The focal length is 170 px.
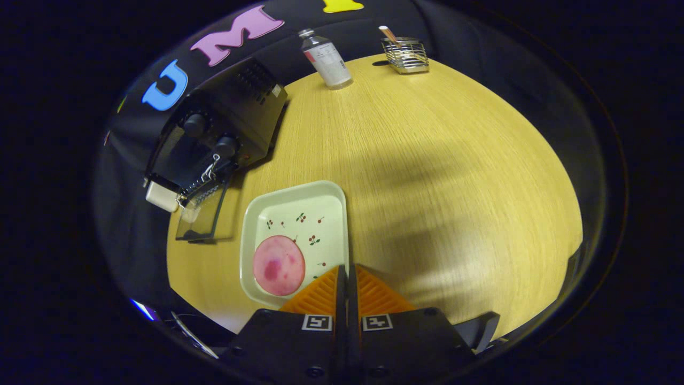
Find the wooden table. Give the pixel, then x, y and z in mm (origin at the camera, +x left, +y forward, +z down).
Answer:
[454, 176], at (-109, 153, -26)

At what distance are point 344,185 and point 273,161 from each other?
15.0 cm

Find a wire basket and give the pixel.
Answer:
(405, 54)

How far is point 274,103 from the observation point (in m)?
0.280

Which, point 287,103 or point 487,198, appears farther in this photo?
point 287,103

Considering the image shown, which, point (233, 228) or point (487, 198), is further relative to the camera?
point (233, 228)

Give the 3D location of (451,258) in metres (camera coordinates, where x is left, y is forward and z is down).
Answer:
(-0.093, 0.128, 0.060)

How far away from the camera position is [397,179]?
0.175m

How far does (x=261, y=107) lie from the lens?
9.38 inches

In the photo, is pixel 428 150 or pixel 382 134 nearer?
pixel 428 150

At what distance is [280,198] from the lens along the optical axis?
213 mm

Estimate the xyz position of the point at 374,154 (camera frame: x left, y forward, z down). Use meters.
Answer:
(-0.032, 0.198, -0.061)

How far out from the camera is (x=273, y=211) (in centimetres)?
22.1

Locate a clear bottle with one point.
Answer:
[326, 58]

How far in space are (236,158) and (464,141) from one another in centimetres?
33.0

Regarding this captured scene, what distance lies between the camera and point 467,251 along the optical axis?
4.88 inches

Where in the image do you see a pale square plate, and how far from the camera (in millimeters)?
[320, 200], 201 millimeters

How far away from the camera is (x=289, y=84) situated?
42.6cm

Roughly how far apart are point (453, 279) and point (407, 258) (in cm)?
5.1

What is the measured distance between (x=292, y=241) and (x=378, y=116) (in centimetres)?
22.4

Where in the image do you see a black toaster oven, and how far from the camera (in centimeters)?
(224, 123), 17.5 centimeters

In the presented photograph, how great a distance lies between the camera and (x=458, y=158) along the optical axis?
0.516ft
